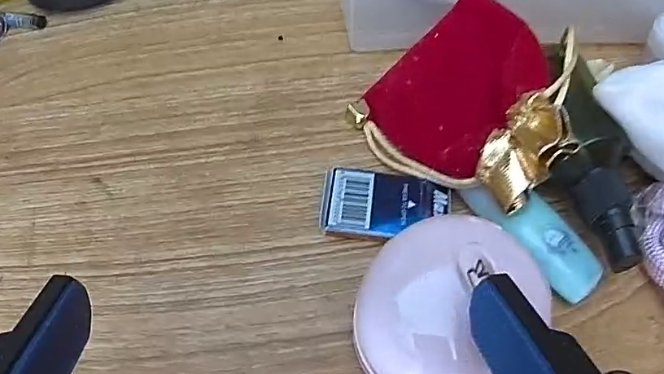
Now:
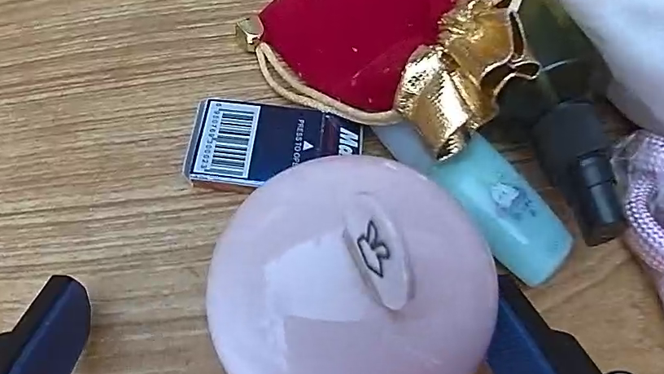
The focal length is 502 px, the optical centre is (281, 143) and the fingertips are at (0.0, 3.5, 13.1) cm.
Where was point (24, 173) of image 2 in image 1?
[181, 226]
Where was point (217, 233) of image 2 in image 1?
[352, 271]
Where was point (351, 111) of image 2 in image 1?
[442, 178]
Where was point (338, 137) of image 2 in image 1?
[432, 197]
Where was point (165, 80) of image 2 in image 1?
[293, 151]
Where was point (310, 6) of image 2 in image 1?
[405, 92]
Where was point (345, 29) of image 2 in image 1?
[434, 113]
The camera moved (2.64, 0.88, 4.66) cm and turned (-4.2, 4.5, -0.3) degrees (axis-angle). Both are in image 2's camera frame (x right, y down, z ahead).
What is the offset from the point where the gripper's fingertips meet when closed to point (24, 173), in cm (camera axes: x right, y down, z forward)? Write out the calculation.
Match in image 1: (181, 226)
Lens distortion: too large to triangulate
Estimated depth: about 14.0 cm
Right of the camera: about -7.9 cm
Down from the camera: about 0.9 cm
From the fingertips = (right, down, depth) - fingertips = (-7.9, 0.9, 14.0) - (0.0, 3.5, 13.1) = (-7.9, -2.6, 0.9) cm
Would closing now pinch that exact spot? no
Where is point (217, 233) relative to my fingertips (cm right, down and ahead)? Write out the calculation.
Match in image 1: (352, 271)
Lens distortion: small
Without the rotation = (352, 271) rotated by (4.2, -4.5, 0.3) degrees = (311, 232)
Disparity in x = 311 - 217 = 94 px
Pixels from centre = 311 - 281 = 30 px
Depth = (focal length * move right - pixels from centre * move ahead) / disparity = (502 * 2.64 - 30 * 4.66) / 94 = (1325.28 - 139.8) / 94 = 1185.48 / 94 = 12.6 cm
Right of the camera = (x - centre x) * depth / focal length = (217 - 281) * 12.6 / 502 = -1.6 cm
Down from the camera = (y - centre y) * depth / focal length = (233 - 143) * 12.6 / 502 = 2.3 cm
From the fingertips = (right, down, depth) - fingertips = (-1.6, 2.3, 12.6) - (0.0, 3.5, 13.1) = (-1.6, -1.2, -0.5) cm
Would closing now pinch that exact spot? maybe
